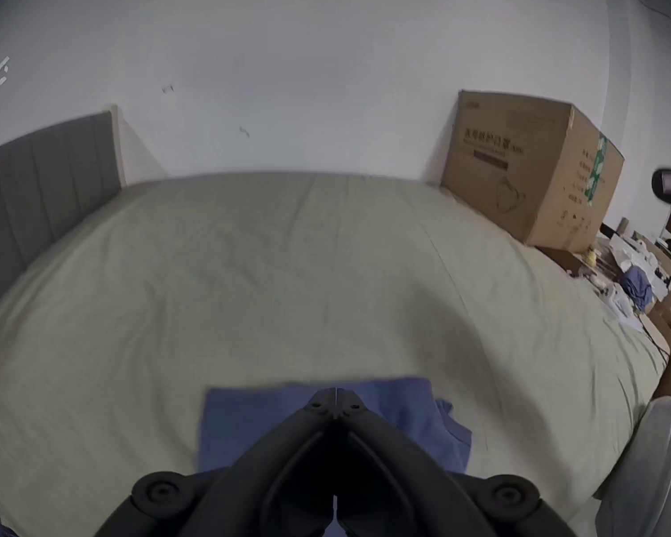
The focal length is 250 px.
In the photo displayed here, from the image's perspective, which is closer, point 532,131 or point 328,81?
point 532,131

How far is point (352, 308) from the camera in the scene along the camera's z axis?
35.0 cm

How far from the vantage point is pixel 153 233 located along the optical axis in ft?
1.563

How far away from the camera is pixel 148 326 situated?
0.897ft

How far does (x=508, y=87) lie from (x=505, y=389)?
142.1cm

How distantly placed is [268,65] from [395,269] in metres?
0.922

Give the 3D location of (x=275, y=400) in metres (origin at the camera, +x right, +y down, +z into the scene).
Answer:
(-0.059, 0.128, 0.219)

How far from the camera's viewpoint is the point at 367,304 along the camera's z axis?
0.359m

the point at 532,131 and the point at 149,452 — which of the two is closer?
the point at 149,452

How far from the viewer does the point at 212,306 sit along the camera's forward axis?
0.322 m

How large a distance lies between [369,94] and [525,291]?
0.926m

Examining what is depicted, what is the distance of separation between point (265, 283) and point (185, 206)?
446 millimetres

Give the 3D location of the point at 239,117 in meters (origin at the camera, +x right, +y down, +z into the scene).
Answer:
(-0.381, -0.606, 0.852)

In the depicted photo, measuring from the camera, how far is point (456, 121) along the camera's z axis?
3.208 feet

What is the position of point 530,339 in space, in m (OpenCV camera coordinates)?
(0.318, 0.112, 0.321)

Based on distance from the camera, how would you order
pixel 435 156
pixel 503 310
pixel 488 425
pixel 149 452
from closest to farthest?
1. pixel 149 452
2. pixel 488 425
3. pixel 503 310
4. pixel 435 156

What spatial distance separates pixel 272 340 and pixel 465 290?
13.38 inches

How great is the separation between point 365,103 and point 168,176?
2.940 feet

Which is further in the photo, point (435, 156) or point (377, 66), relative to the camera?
point (435, 156)

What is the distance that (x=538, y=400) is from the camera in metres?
0.229

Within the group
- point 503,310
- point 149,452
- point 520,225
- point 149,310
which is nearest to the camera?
point 149,452

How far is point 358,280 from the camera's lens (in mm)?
404

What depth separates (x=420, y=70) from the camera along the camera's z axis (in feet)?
2.739
